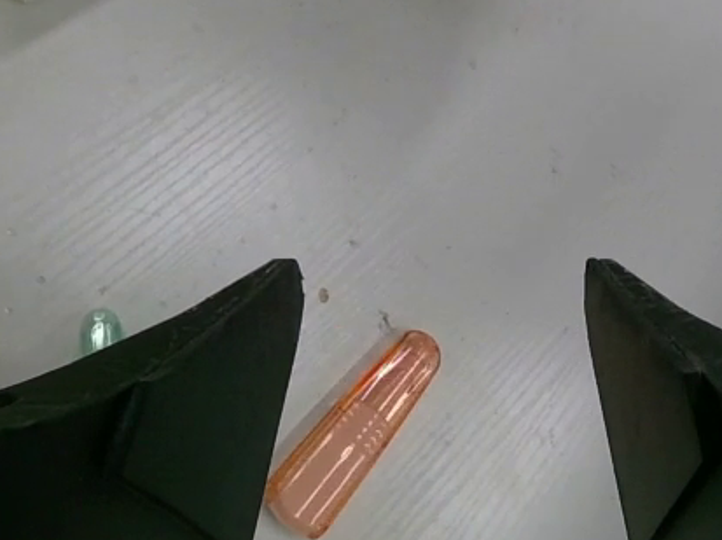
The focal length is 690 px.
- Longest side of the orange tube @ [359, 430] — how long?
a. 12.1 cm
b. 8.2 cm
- b.
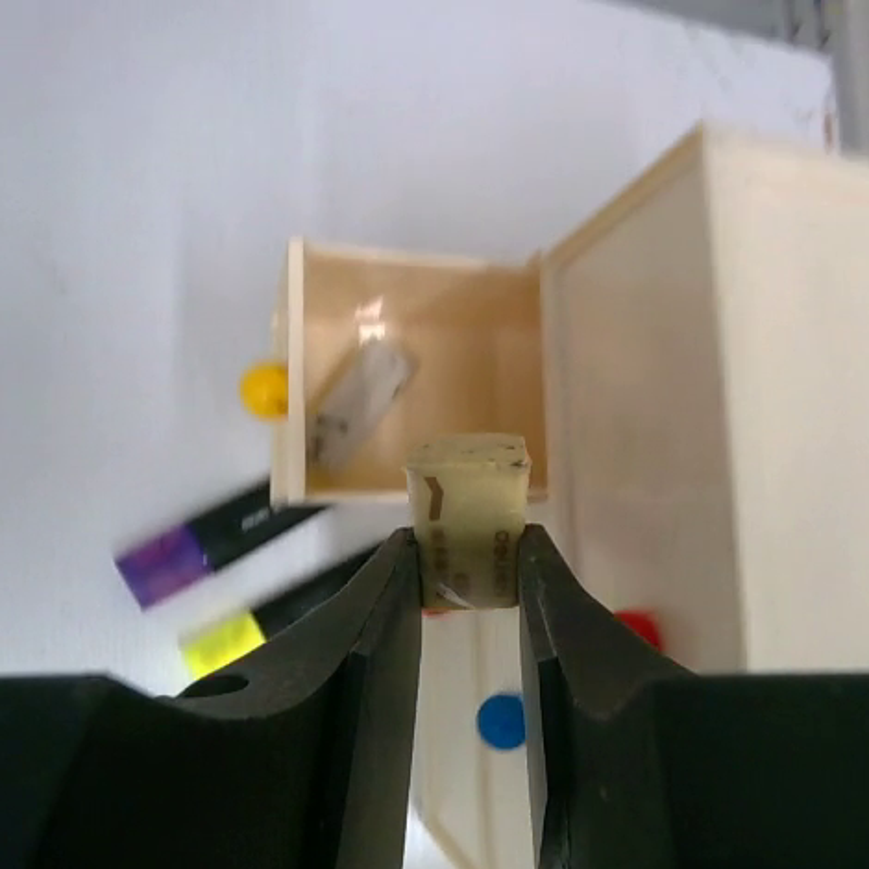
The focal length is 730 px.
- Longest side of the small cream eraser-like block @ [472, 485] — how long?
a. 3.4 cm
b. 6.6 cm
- a.
